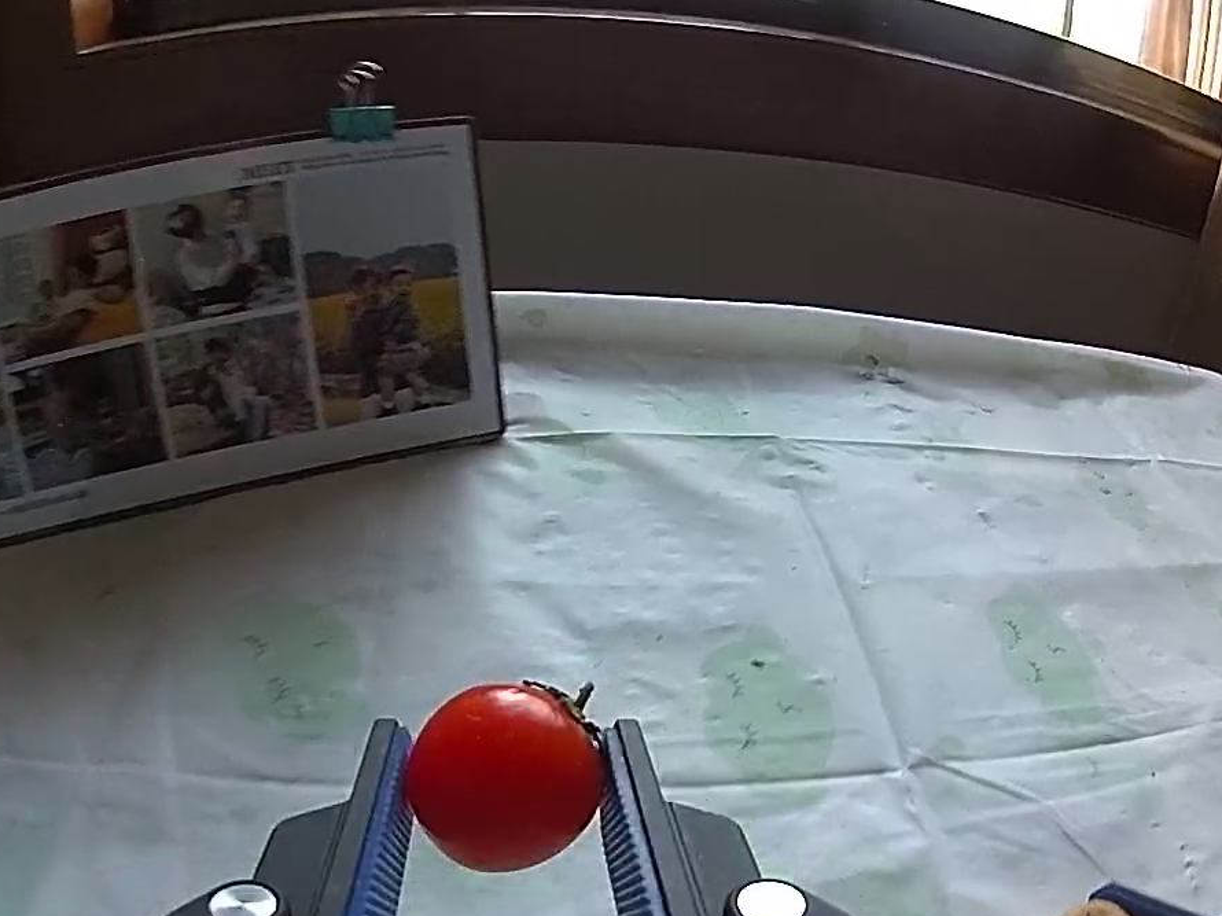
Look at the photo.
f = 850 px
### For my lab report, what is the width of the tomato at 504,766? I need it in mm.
Around 26 millimeters.

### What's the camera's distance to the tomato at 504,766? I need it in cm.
Around 10.3 centimeters.

